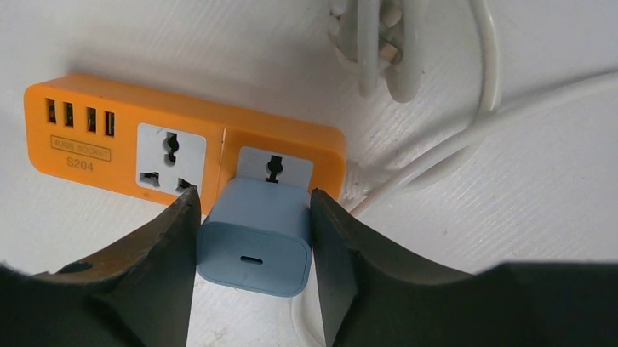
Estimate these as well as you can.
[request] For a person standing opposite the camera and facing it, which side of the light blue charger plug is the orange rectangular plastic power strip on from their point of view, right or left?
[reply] right
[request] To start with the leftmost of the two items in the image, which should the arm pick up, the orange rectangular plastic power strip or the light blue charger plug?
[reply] the orange rectangular plastic power strip
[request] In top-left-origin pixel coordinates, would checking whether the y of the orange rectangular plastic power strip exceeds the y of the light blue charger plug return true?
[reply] no
